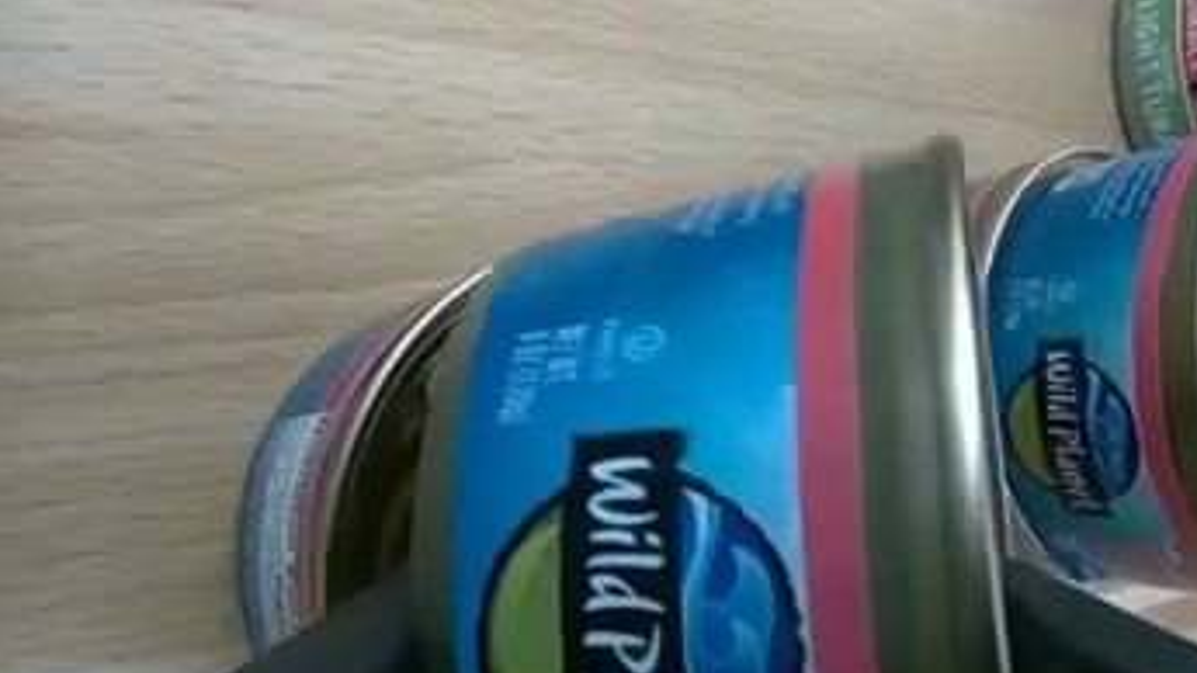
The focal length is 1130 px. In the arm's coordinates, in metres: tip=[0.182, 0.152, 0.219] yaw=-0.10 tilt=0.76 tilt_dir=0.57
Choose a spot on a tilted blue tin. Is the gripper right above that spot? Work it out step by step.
Tilted blue tin: at (706, 591)
Going straight down, the gripper lands at: (366, 572)
Error right in the image ≈ -0.021 m (as if seen from straight overhead; perspective puts the point's pixel right of the landing spot)
Error up in the image ≈ 0.003 m
Image right, in the arm's axes = (cos(yaw), sin(yaw)) = (cos(-0.10), sin(-0.10)) = (0.995, -0.100)
Image up, in the arm's axes = (-sin(yaw), cos(yaw)) = (0.100, 0.995)
Move = error right × image right + error up × image up = -0.021 × (0.995, -0.100) + 0.003 × (0.100, 0.995) = (-0.021, 0.005) m
Goal = tip + move = (0.182, 0.152) + (-0.021, 0.005) = (0.161, 0.157) m
Length of the move = √((-0.021)² + 0.005²) = 0.022 m
Lined up (within 0.02 m)? 0.022 ≥ 0.02, so no
